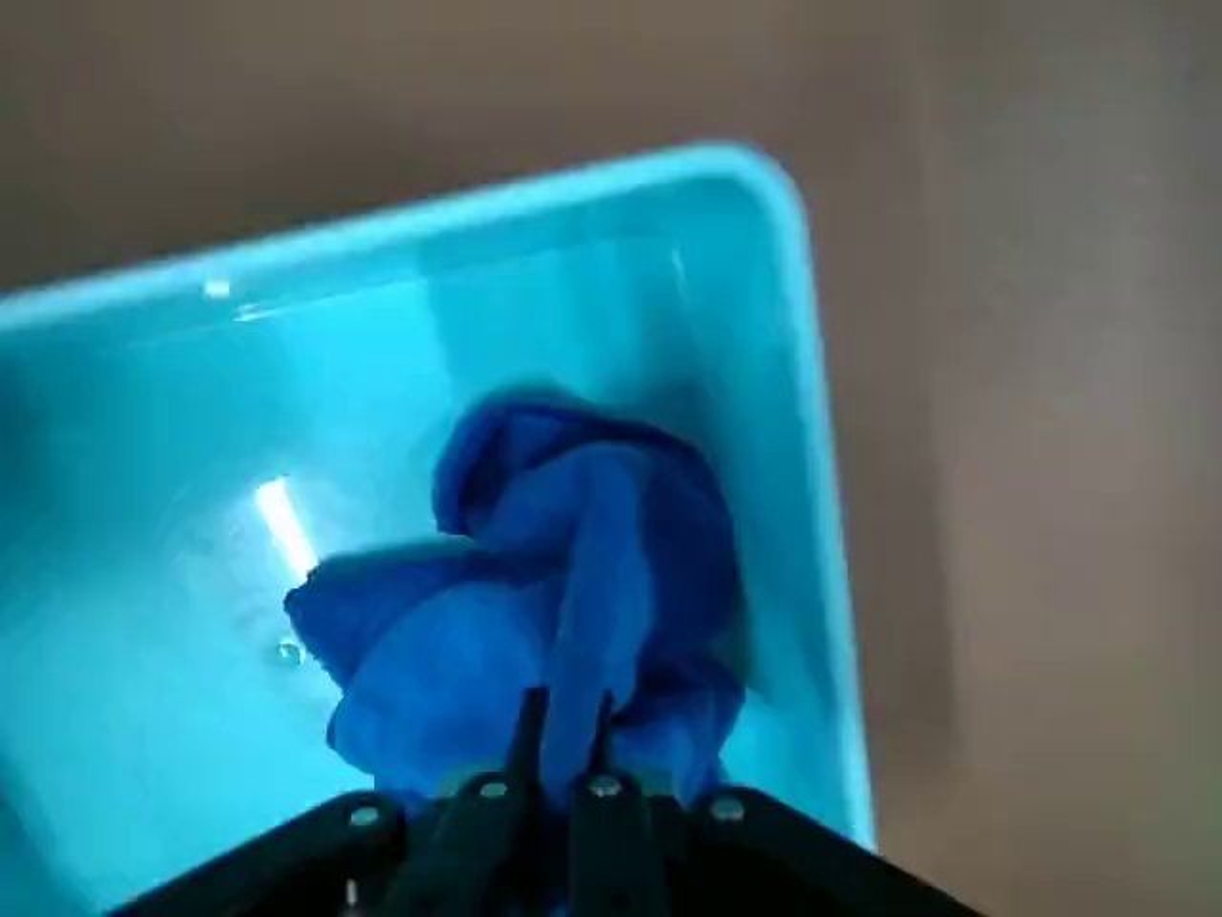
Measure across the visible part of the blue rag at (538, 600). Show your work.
Physical size ≈ 13.6 cm
Opposite edges: (285, 606), (735, 597)
Apparent size = √((735 - 285)² + (606 - 597)²) = 450 px
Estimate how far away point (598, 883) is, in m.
0.081
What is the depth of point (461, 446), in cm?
22.1
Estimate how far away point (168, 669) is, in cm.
24.8
